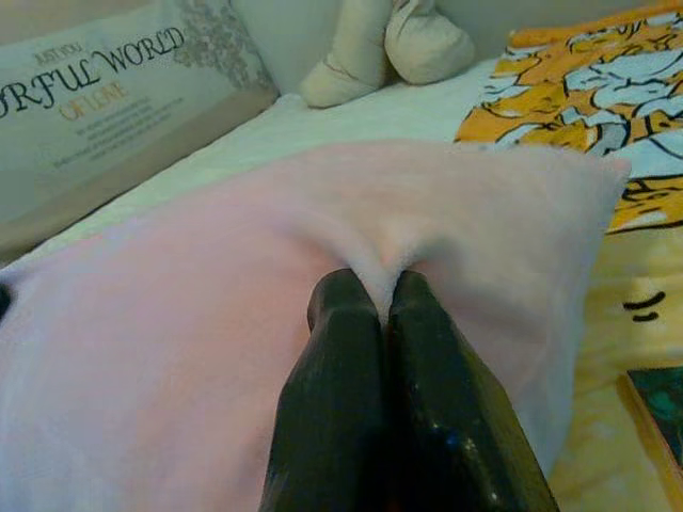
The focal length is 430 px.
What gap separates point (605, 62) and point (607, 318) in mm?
673

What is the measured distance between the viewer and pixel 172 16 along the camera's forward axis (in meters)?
1.183

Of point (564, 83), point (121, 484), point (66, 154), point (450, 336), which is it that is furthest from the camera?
point (66, 154)

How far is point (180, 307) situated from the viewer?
0.121 meters

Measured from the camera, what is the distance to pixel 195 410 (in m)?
0.097

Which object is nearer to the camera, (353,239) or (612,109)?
(353,239)

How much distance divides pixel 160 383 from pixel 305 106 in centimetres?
125.2

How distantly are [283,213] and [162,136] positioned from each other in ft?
3.713

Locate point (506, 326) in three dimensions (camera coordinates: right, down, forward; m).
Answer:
(0.052, 0.023, 0.135)

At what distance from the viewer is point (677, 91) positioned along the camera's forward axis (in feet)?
1.937

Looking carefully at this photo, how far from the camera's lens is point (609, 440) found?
0.767 feet

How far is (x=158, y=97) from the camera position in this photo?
1.126 m

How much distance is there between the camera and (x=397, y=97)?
1.029 meters

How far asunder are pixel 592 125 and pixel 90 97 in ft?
3.395

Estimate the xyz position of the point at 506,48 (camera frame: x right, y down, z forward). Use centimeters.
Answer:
(40.8, -50.7, 106.0)

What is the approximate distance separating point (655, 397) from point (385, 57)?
1055mm

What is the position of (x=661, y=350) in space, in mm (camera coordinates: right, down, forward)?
(198, 60, 266)

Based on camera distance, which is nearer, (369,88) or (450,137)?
(450,137)

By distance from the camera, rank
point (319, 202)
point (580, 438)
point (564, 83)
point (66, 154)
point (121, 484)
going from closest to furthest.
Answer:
point (121, 484) < point (319, 202) < point (580, 438) < point (564, 83) < point (66, 154)

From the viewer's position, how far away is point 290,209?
127 millimetres

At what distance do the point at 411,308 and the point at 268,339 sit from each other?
0.042m

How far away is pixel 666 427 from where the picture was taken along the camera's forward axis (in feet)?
0.753
